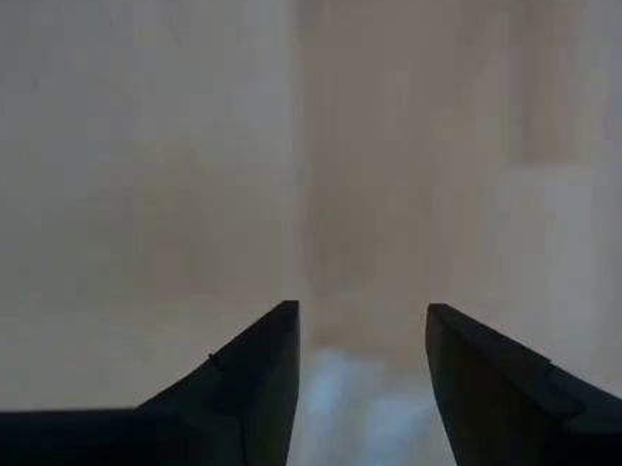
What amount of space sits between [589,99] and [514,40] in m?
0.042

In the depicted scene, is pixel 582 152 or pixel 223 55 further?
pixel 582 152

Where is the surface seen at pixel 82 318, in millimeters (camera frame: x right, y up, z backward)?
(-82, -31, -167)

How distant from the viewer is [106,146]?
161 mm

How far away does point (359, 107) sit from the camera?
0.174 m

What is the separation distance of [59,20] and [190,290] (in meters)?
0.101

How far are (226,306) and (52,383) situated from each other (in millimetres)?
68

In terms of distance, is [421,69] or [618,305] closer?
[421,69]

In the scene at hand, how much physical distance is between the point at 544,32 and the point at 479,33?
28mm

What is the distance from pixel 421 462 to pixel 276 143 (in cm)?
14.6

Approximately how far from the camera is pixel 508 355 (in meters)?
0.076

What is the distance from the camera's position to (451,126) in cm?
18.0

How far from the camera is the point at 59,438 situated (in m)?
0.035

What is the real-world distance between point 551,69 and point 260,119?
0.389 ft

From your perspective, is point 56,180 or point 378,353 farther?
point 378,353

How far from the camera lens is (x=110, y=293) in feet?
0.548

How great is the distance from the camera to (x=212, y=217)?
17.0 cm

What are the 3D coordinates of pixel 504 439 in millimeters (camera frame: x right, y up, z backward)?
(29, -31, -68)

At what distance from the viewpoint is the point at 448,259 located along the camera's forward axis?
0.187 meters

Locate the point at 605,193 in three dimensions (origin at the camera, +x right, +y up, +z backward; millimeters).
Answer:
(127, 17, -195)

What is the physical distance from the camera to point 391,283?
0.603 feet
